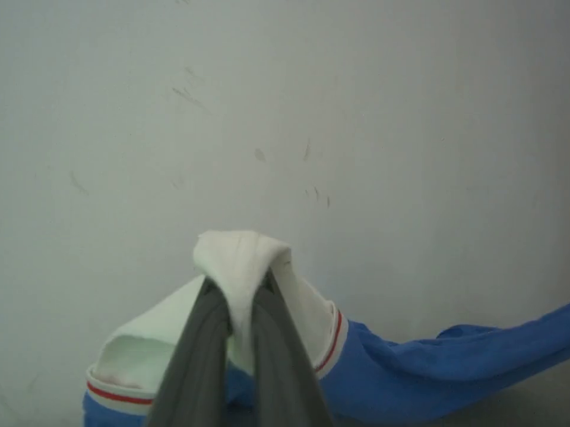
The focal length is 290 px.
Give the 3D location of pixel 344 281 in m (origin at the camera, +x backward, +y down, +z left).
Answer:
(-0.428, 0.095, -0.081)

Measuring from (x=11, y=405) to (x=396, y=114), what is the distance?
58.7cm

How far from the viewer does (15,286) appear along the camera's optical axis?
275mm

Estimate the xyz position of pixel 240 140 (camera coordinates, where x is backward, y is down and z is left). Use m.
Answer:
(-0.329, -0.083, 0.051)

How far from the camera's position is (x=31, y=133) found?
25.2cm

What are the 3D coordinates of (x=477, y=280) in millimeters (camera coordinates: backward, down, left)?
(-531, 112, -319)

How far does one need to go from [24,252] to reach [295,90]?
1.124 ft

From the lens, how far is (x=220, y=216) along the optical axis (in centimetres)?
34.1

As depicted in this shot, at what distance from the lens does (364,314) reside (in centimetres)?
45.5

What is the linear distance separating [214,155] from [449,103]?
1.100 ft

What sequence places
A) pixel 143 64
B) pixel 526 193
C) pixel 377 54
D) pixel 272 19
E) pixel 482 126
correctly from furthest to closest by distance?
pixel 526 193 > pixel 482 126 > pixel 377 54 > pixel 272 19 > pixel 143 64

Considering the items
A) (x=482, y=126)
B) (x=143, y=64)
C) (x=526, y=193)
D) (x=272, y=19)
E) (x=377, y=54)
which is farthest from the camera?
(x=526, y=193)

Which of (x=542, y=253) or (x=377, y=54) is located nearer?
(x=377, y=54)

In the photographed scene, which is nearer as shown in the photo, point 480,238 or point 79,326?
point 79,326

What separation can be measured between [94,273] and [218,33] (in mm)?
292

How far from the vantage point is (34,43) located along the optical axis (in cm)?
23.9

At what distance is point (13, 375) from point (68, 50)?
0.357 metres

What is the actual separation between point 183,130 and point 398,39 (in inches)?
11.51

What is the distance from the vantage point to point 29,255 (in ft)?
0.900

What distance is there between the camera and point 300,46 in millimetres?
333

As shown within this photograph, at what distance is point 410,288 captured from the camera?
1.567ft

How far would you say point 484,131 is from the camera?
1.526 feet

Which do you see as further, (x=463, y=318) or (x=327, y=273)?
(x=463, y=318)
